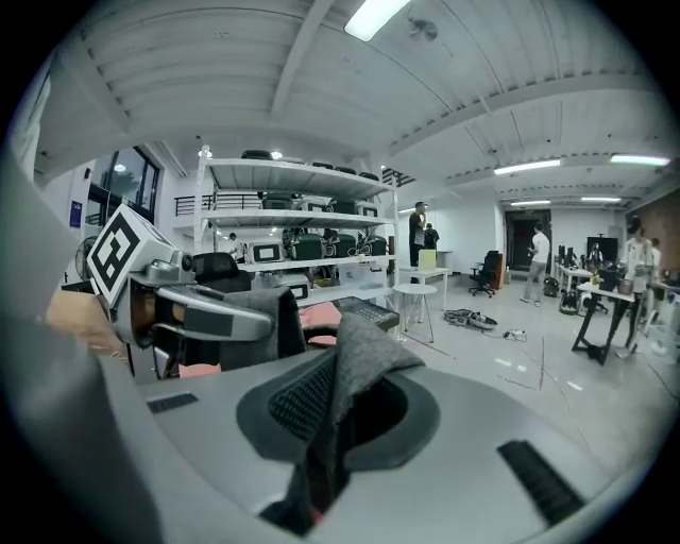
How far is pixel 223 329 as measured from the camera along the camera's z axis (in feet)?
0.36

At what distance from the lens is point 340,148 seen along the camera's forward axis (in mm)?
2191

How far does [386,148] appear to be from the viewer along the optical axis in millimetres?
2400

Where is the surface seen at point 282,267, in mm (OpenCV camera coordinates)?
(-514, -30, 1279)

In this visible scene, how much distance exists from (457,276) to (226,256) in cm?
577.4

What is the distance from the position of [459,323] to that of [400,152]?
115.05 inches

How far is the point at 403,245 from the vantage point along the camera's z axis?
5.73 metres

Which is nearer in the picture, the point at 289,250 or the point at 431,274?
the point at 289,250

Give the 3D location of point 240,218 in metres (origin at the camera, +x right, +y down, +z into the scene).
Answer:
(-0.861, -0.438, 1.167)

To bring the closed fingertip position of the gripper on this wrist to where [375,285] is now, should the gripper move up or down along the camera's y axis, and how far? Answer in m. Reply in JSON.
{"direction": "down", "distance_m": 0.135}

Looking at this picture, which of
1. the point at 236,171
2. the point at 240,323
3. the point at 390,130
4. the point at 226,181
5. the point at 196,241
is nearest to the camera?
the point at 240,323

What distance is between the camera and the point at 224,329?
11.0cm

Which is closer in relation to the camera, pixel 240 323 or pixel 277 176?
pixel 240 323

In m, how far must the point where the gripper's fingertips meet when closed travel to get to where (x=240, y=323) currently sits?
0.08

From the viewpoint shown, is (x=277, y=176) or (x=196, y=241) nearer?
(x=196, y=241)

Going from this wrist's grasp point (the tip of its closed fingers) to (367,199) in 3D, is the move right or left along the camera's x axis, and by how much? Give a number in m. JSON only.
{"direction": "right", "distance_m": 0.351}

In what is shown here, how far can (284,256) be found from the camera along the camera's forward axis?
1.48 m

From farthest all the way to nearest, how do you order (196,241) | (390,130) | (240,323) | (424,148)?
(424,148) > (390,130) > (196,241) > (240,323)

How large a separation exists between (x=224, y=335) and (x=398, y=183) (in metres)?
5.91

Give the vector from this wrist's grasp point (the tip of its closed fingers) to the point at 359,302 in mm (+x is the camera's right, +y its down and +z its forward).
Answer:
(148, 232, 1321)

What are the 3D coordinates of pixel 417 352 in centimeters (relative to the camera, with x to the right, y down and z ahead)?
(83.1, 92.9, 162.3)

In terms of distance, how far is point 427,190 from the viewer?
447.4cm

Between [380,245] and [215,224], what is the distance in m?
1.82

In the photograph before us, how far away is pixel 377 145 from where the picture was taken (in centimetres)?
230.2

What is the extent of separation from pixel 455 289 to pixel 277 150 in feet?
16.86

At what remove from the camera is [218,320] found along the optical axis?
107 millimetres

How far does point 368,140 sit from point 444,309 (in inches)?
128.89
